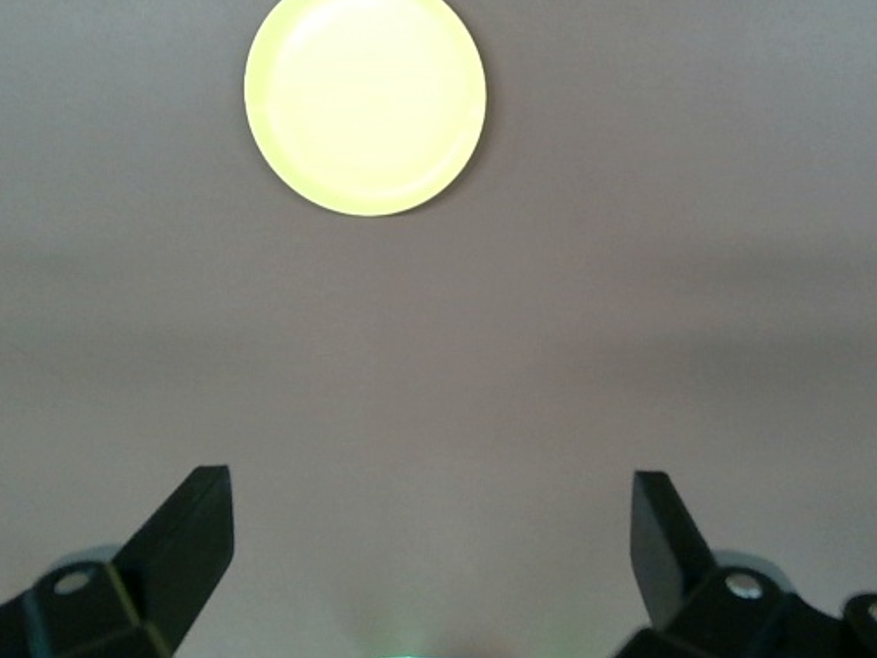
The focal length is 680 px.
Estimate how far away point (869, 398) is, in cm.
58.3
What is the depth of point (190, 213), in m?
0.56
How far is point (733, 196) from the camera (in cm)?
54.8
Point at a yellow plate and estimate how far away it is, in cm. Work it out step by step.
Location: (364, 71)
Edges: (245, 93), (484, 93)
Span in the image = 484 - 245 = 239 px
Physical span: about 18.4 cm
Distance = focal length * physical span / span in the image = 680 * 18.4 / 239 = 52.4 cm
